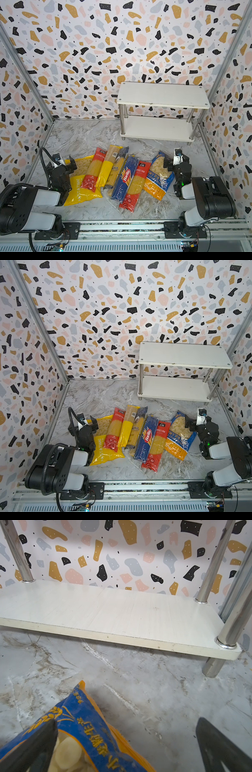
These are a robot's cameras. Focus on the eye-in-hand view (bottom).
How much left-right adjustment before the fingers are lined up with the blue-orange bag at pixel x=81, y=729? (in centimeters)
Best guess: 4.0 cm left.
Up-down offset from the TCP line to the blue-orange bag at pixel x=81, y=729, per the wrist camera? (in centimeters)
Go 3.2 cm down.
How far should the end effector advance along its axis to be level with the blue-orange bag at pixel x=81, y=729? (in centimeters)
2.0 cm forward.
